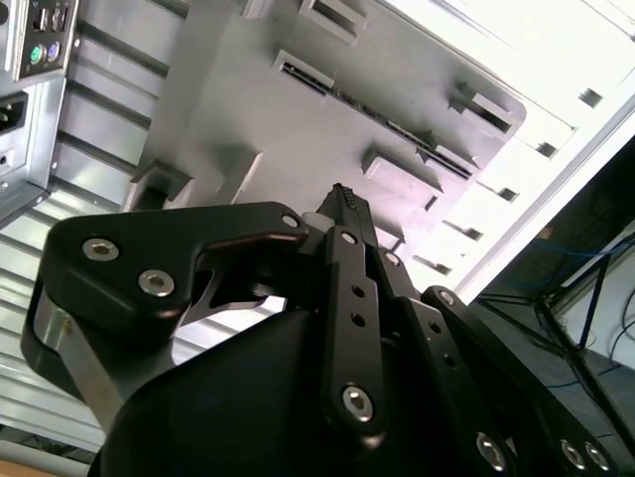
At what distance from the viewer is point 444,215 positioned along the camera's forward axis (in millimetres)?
293

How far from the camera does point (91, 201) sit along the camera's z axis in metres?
0.310

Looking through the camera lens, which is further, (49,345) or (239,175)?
(239,175)

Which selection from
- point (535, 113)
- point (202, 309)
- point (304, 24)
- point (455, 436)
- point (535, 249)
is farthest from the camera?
point (535, 249)

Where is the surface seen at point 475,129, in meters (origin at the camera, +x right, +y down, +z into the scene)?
(0.106, -0.070, 0.259)

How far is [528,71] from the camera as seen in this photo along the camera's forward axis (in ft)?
0.802

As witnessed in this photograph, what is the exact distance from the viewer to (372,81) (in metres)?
0.247

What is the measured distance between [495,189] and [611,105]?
8.6cm

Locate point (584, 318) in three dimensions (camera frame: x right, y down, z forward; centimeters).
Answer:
(81.5, 25.2, 117.9)

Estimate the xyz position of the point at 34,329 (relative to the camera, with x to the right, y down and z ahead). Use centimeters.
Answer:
(-6.0, 2.0, 8.3)

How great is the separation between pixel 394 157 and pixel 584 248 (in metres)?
1.148

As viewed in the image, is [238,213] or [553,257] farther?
[553,257]

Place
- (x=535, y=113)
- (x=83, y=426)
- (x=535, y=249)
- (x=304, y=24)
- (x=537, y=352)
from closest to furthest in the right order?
(x=304, y=24) < (x=535, y=113) < (x=83, y=426) < (x=535, y=249) < (x=537, y=352)

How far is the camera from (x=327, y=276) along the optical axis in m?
0.100

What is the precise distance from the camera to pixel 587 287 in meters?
1.129

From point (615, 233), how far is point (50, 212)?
131.8 cm

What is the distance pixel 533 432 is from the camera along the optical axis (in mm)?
85

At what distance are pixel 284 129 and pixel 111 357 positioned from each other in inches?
8.53

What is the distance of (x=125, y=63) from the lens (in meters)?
0.254

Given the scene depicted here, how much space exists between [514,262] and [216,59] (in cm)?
118.7

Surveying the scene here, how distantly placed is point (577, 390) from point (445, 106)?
1959mm

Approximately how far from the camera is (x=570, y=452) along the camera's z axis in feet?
0.262

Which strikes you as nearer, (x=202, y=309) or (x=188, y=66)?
(x=202, y=309)
